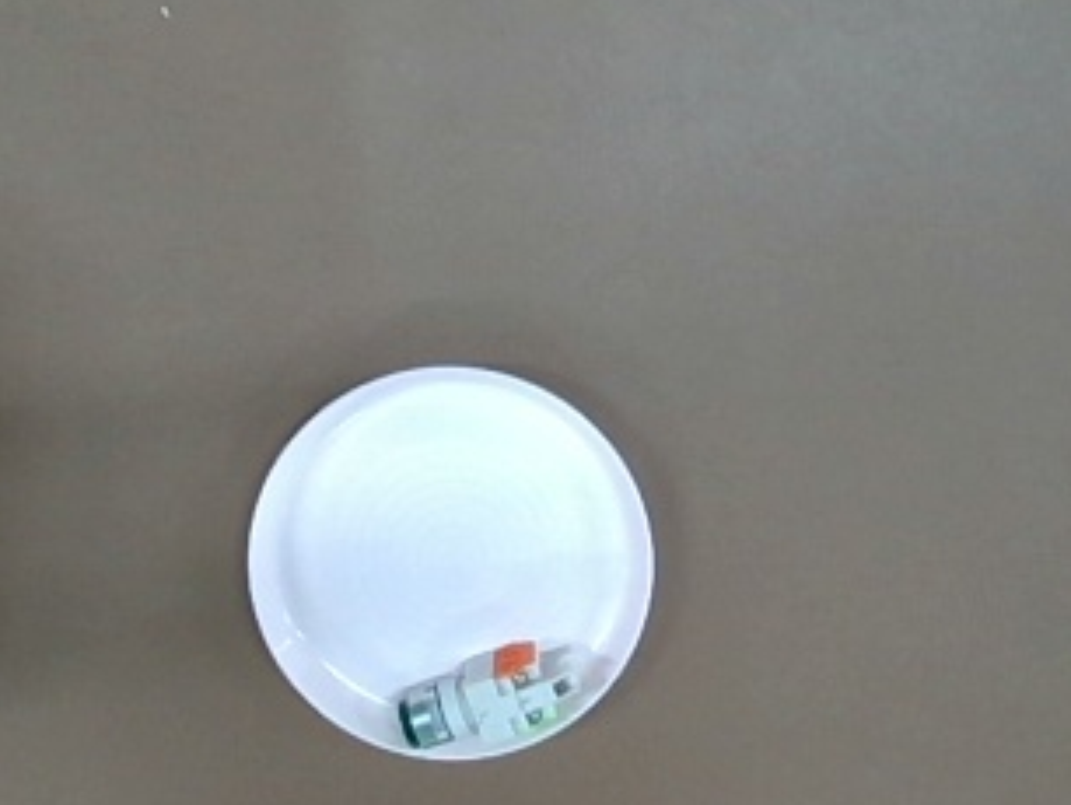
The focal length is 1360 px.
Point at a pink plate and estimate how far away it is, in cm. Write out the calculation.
Location: (449, 526)
Endpoints: (309, 421), (594, 706)
Size in the image = sqrt((594 - 309)^2 + (706 - 421)^2) = 403 px
Physical size: about 18.3 cm
Distance = focal length * physical size / size in the image = 1360 * 18.3 / 403 = 61.8 cm
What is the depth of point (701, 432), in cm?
62.1
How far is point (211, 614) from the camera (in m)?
0.639
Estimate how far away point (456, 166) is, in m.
0.609
